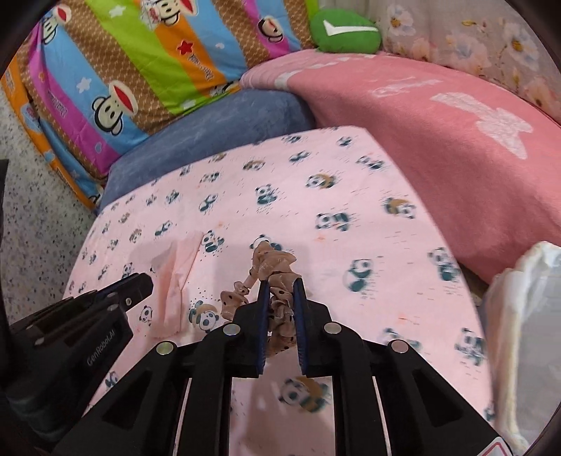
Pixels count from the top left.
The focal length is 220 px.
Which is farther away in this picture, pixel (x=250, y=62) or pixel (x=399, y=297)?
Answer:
pixel (x=250, y=62)
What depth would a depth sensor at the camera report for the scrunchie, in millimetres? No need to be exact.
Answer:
122 millimeters
